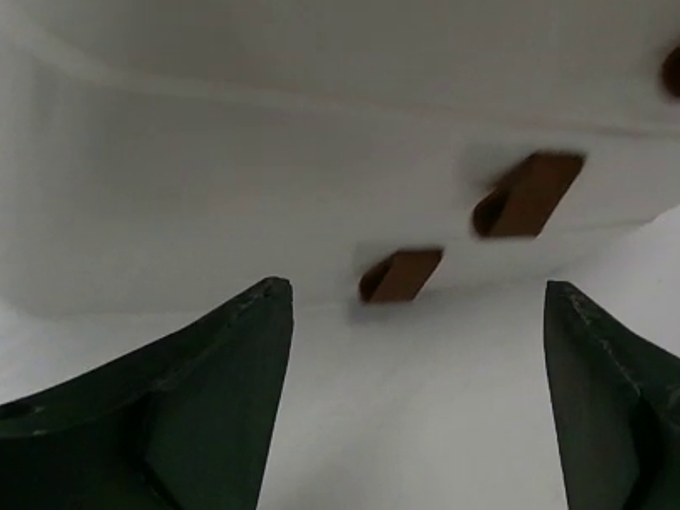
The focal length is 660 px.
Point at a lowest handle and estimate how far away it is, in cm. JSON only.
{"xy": [403, 276], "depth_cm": 24.8}
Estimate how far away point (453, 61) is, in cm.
12.7
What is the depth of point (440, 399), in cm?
29.4
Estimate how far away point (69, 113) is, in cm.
11.5
